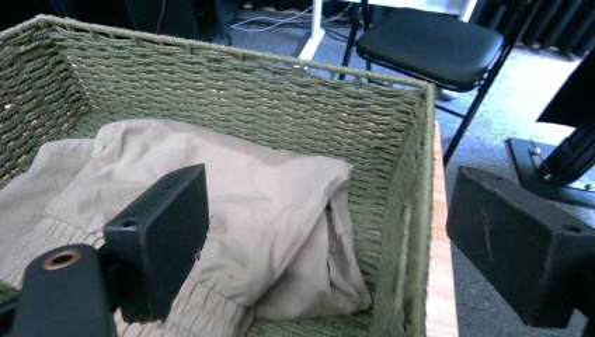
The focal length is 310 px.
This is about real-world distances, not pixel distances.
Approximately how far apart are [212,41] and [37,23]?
1.560m

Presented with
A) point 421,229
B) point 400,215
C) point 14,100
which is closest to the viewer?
point 421,229

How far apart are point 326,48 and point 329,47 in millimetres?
22

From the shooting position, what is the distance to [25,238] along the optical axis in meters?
0.227

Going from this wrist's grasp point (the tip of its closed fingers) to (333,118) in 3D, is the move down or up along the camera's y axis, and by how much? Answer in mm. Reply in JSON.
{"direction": "up", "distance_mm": 53}

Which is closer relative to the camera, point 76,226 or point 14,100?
point 76,226

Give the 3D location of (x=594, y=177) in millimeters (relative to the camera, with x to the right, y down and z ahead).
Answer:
(1099, 35, 1122)

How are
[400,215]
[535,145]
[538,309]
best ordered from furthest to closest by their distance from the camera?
[535,145], [400,215], [538,309]

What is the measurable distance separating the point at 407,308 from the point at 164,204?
0.118 meters

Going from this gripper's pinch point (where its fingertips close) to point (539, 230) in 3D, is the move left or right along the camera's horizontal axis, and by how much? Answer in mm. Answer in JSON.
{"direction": "right", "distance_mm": 41}

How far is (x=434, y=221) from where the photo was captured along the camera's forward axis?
29.6cm

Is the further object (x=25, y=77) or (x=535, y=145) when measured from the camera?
(x=535, y=145)

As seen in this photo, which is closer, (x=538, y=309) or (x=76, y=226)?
(x=538, y=309)

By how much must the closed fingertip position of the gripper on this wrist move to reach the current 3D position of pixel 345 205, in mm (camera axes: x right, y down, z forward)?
(36, 28, 167)

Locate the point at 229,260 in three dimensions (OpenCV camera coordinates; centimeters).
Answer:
(-4.8, 6.6, 21.8)

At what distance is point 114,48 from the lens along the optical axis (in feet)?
0.988

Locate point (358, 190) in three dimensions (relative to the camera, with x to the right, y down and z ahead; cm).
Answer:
(6.2, 2.2, 30.8)

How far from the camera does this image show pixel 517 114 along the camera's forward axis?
4.573ft

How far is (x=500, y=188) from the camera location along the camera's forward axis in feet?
0.242

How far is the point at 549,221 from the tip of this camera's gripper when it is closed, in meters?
0.066

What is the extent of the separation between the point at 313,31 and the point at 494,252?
1.838 m

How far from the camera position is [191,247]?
0.080 metres

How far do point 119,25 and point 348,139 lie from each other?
1.528 meters

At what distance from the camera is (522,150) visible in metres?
1.210

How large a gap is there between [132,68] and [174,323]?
250mm

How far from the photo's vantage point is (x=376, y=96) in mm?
258

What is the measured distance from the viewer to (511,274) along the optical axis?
69 mm
